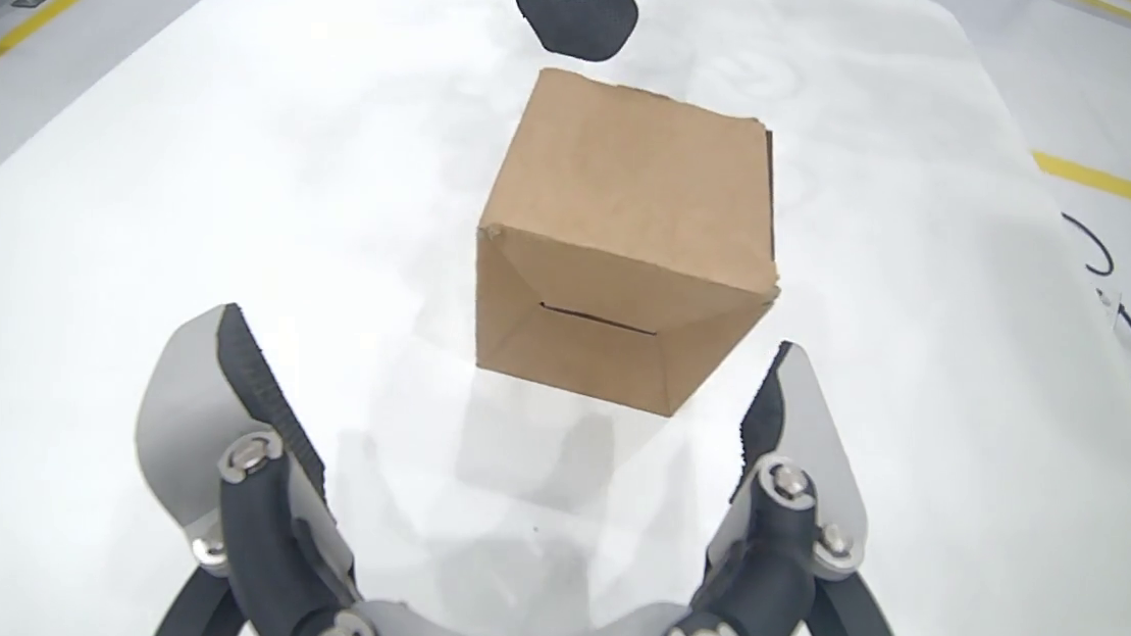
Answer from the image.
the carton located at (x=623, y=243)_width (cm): 8.0
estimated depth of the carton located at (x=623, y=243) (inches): 5.1
